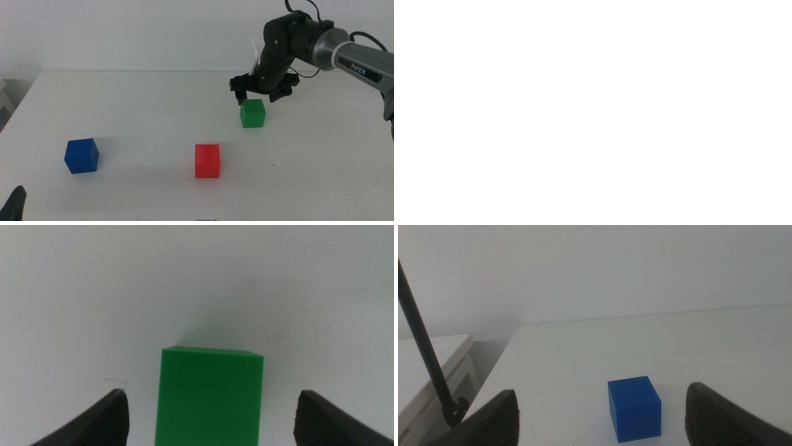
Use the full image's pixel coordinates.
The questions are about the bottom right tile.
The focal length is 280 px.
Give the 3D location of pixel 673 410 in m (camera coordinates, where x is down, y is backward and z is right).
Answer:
(0.094, -0.359, 0.098)

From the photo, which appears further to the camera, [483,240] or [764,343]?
[483,240]

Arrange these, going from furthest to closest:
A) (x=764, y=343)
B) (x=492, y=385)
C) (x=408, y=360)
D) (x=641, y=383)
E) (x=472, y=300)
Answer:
1. (x=472, y=300)
2. (x=408, y=360)
3. (x=764, y=343)
4. (x=492, y=385)
5. (x=641, y=383)

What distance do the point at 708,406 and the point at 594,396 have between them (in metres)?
0.312

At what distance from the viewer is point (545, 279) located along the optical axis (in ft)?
2.015

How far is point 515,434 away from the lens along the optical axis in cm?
11.3

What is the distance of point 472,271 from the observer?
1.998ft

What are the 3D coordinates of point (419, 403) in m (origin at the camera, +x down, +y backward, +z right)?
(0.108, -0.452, -0.288)

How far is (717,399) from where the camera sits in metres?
0.097

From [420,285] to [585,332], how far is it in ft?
1.272

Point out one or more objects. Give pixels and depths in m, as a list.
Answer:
- blue cube (635, 408): 0.292 m

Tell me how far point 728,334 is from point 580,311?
0.314m

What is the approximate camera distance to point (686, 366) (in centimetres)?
44.2

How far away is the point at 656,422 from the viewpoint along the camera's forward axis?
30.7cm

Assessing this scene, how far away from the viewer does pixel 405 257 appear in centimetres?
59.7

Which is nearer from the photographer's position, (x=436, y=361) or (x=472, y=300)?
(x=436, y=361)

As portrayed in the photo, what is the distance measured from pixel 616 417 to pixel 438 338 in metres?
0.530

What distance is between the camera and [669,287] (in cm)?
61.7
